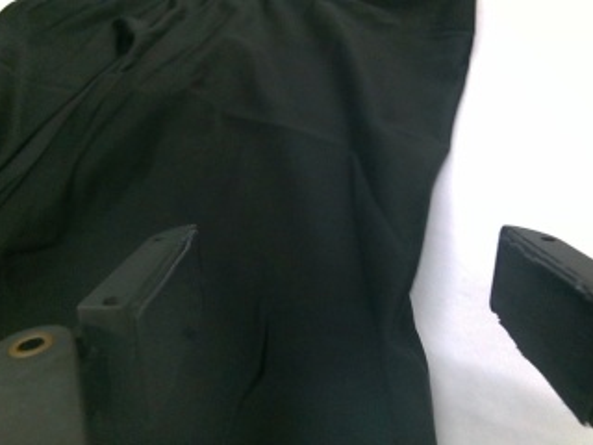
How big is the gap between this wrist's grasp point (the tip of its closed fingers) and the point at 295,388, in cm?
5.3

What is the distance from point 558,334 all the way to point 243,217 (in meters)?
0.125

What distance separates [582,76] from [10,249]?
0.952 feet

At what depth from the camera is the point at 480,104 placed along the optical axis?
0.207 m

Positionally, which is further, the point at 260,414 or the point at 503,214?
the point at 503,214

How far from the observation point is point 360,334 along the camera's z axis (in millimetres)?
138

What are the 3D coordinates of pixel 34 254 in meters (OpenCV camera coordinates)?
(-0.107, 0.013, 0.168)

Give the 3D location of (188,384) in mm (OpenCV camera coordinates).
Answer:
(-36, 54, 135)

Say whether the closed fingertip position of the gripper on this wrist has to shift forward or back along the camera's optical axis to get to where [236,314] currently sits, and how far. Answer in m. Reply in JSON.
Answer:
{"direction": "forward", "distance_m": 0.036}

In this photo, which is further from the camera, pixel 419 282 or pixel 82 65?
pixel 82 65

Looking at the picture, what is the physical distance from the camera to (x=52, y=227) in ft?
0.570

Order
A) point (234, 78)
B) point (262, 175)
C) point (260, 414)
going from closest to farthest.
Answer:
point (260, 414), point (262, 175), point (234, 78)

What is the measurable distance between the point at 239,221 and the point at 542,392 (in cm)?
12.5

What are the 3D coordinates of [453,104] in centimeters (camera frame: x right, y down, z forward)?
(8.1, -6.1, 20.5)

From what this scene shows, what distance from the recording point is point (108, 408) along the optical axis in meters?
0.065

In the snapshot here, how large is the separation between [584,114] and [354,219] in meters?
0.135

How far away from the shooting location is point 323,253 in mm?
158

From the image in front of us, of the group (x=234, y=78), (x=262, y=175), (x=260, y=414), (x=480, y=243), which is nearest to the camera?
(x=260, y=414)

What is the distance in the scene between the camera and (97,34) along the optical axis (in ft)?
0.963

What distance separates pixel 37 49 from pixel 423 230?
292mm

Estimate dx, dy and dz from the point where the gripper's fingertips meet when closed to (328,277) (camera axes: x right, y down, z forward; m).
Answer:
(0.000, 0.014, 0.040)

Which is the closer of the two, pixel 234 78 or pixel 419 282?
pixel 419 282

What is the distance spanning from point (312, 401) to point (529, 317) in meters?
0.074

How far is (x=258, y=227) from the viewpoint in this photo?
17.0 centimetres

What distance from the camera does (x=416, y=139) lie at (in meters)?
0.189

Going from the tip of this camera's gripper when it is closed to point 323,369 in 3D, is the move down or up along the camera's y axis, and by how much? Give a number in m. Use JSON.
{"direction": "down", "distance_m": 0.042}

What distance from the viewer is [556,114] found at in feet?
0.647
